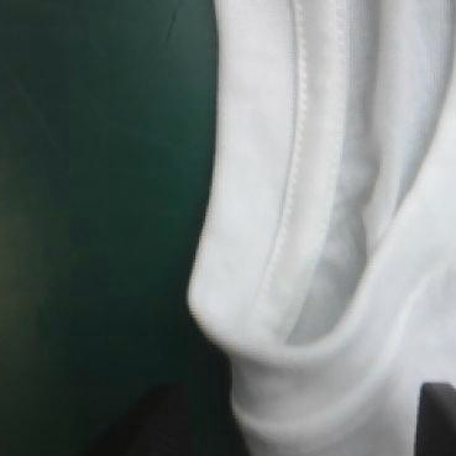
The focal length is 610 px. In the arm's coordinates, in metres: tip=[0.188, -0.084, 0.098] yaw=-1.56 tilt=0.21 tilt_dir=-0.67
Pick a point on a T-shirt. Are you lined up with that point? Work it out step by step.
T-shirt: at (319, 310)
Spot straight below the gripper: (299, 395)
Error right in the image ~ 0.006 m
Error up in the image ~ 0.018 m
Image right, in the arm's axes = (cos(yaw), sin(yaw)) = (cos(-1.56), sin(-1.56)) = (0.011, -1.000)
Image up, in the arm's axes = (-sin(yaw), cos(yaw)) = (1.000, 0.011)
Move = error right * image right + error up * image up = 0.006 * (0.011, -1.000) + 0.018 * (1.000, 0.011) = (0.018, -0.006) m
New position = tip + move = (0.188, -0.084) + (0.018, -0.006) = (0.206, -0.090) m
Distance to move = sqrt(0.018**2 + (-0.006)**2) = 0.019 m
Lined up (within 0.02 m)? 0.019 < 0.02, so yes
